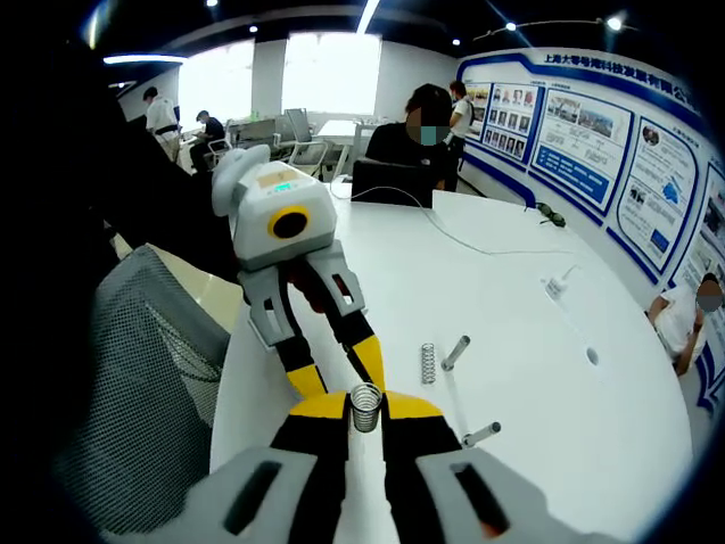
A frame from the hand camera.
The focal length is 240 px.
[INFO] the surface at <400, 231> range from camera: 51.9 centimeters
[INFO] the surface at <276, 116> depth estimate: 351.6 centimeters
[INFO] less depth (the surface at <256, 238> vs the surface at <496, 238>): the surface at <256, 238>
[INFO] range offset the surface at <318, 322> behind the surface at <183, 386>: 11.7 centimeters
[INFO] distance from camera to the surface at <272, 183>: 13.3 centimeters
